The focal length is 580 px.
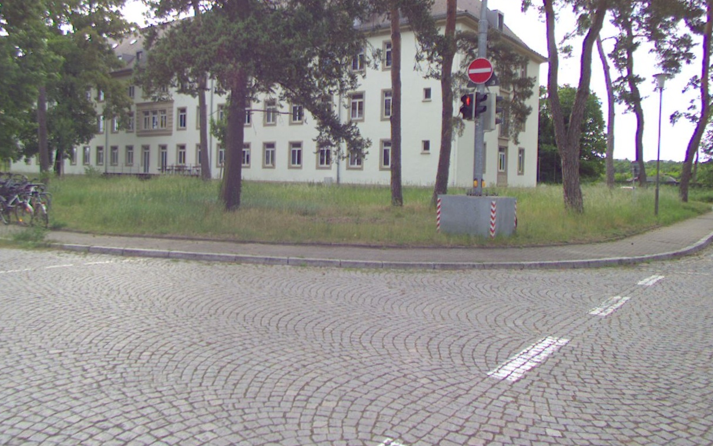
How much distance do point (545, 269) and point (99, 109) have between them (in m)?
62.9

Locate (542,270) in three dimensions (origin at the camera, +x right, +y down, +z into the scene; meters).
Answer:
(3.21, 0.78, 10.66)

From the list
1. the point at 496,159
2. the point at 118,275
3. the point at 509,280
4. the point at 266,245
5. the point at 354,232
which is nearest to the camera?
the point at 118,275

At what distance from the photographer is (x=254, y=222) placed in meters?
14.7

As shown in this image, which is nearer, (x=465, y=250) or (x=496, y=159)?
(x=465, y=250)

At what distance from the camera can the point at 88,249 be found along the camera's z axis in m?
10.9

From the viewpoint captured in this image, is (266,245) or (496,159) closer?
(266,245)

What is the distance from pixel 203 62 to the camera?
35.7ft

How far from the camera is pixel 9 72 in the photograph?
20.8 metres

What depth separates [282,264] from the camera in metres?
10.2

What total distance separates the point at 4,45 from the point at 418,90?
26.9m

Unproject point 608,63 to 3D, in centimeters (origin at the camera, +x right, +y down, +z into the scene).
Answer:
(1294, -800, 3122)

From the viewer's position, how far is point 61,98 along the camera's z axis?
165ft

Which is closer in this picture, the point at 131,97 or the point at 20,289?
the point at 20,289

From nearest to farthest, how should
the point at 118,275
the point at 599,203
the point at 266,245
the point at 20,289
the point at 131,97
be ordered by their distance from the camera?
the point at 20,289
the point at 118,275
the point at 266,245
the point at 599,203
the point at 131,97

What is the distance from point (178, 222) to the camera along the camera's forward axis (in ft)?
45.6

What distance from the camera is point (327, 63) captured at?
55.0 ft

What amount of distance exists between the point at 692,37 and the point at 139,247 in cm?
4270

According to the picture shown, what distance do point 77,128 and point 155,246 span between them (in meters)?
46.7

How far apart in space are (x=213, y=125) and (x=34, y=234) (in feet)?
62.5

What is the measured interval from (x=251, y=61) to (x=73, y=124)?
144 ft

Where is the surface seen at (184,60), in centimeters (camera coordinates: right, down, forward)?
(-341, -311, 1109)

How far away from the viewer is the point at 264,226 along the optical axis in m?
13.4
